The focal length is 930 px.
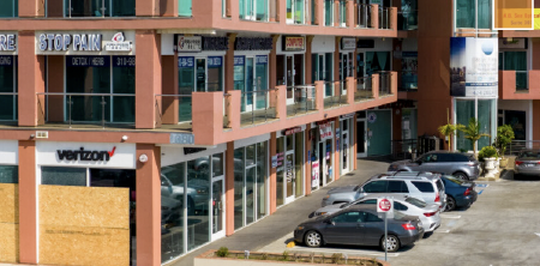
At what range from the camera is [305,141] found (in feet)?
128

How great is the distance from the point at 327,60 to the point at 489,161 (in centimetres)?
919

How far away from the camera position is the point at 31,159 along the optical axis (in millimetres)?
28193

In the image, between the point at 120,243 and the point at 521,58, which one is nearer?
the point at 120,243

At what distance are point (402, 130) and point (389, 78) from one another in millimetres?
4616

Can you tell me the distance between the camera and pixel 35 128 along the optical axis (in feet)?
92.0

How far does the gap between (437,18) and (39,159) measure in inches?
994

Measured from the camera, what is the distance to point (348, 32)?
40.2 metres

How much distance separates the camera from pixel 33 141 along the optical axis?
28153mm

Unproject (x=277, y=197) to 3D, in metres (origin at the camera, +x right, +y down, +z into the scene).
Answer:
(0.33, 2.54, 37.09)

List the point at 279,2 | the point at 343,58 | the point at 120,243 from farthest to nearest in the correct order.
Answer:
the point at 343,58 > the point at 279,2 > the point at 120,243

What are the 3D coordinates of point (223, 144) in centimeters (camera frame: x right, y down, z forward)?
(-153, 38, 3144)

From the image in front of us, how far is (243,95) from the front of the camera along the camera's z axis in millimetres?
31413

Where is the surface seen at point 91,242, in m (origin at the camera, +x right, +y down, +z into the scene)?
(-5.16, 3.19, 27.79)

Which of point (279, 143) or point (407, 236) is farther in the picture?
point (279, 143)

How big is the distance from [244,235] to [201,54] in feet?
21.2

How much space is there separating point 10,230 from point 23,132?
3.06m

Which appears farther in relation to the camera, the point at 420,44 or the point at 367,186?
the point at 420,44

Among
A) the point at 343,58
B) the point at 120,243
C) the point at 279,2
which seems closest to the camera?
the point at 120,243

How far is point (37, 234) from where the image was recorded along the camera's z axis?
93.0 ft

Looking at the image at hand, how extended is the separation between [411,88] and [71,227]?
25049mm

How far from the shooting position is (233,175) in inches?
1267

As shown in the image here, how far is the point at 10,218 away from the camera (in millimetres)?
28769
